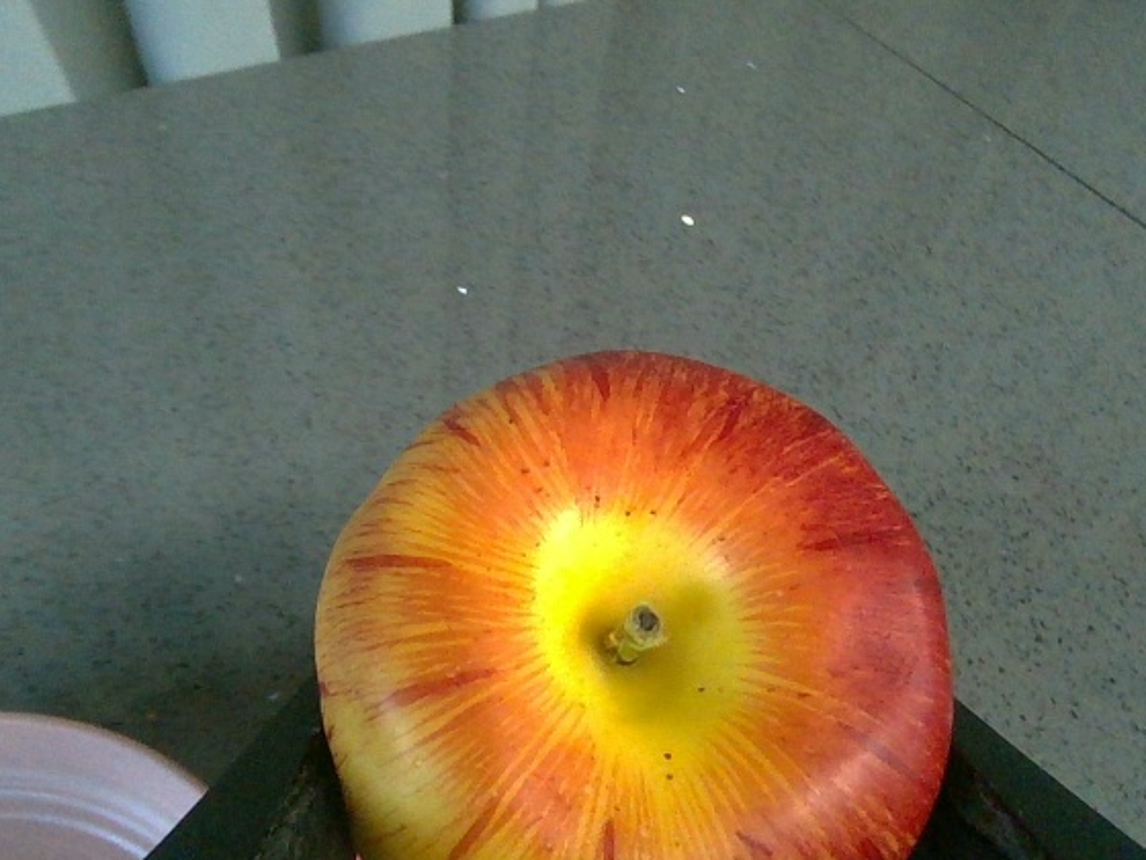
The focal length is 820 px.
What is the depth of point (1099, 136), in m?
0.489
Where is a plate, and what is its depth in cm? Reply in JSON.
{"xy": [7, 820], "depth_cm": 20.2}
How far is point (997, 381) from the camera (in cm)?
35.4
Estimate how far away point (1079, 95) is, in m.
0.517
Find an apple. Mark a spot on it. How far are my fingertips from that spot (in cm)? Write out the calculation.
Where the fingertips would meet: pixel (594, 667), depth ≈ 10.2 cm
Apple: pixel (635, 658), depth ≈ 7.7 cm
Forward = object depth - fingertip depth = 7.7 - 10.2 = -2.5 cm
Right of the fingertips ≈ 0.2 cm
Down from the fingertips ≈ -0.6 cm
Distance = √(forward² + right² + down²) = √((-2.5)² + 0.2² + (-0.6)²) = 2.6 cm
